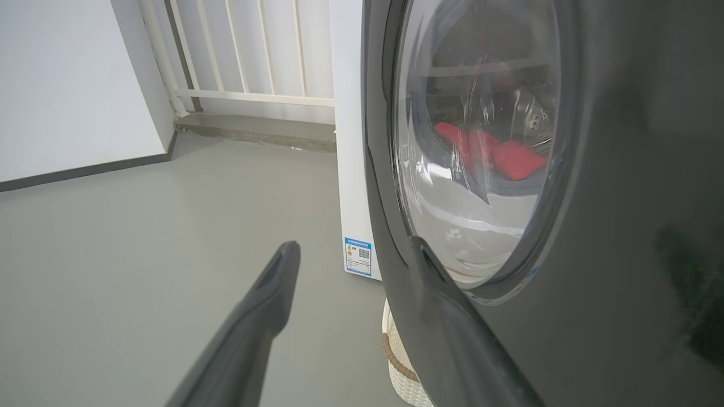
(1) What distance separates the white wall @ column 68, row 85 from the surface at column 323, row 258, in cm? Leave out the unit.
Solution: 120.3
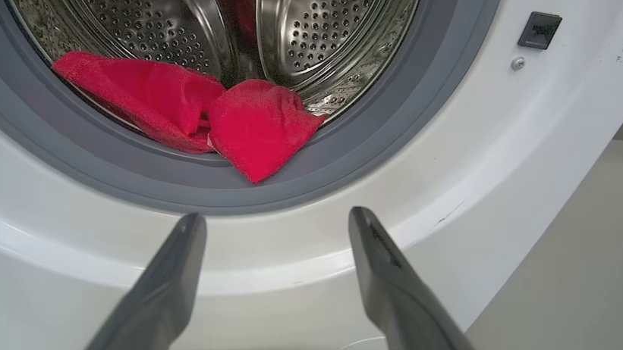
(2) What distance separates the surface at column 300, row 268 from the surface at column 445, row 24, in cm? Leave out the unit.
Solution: 21.8
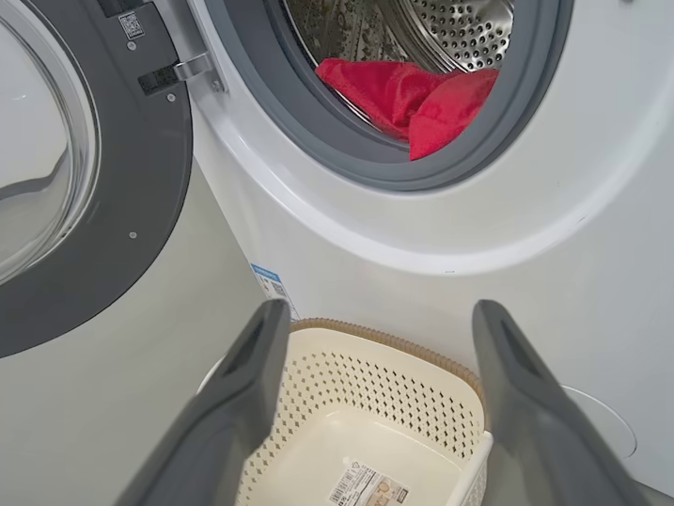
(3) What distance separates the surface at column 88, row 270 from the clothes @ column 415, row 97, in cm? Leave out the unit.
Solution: 36.5
